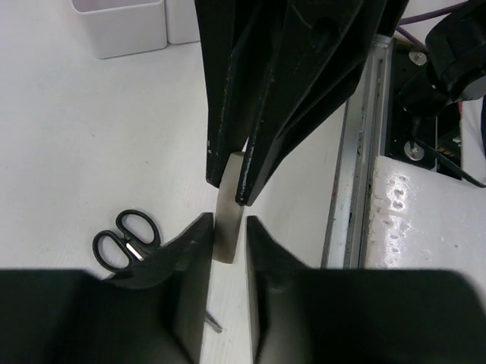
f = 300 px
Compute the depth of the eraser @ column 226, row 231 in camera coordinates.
14.1 cm.

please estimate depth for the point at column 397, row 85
41.8 cm.

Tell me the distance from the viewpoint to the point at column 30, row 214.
29.6 cm.

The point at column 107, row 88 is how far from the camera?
35.3 cm.

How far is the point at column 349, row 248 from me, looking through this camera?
34.9 cm.

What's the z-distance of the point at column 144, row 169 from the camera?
33.1 cm.

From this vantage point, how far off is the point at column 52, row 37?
36.1 cm.

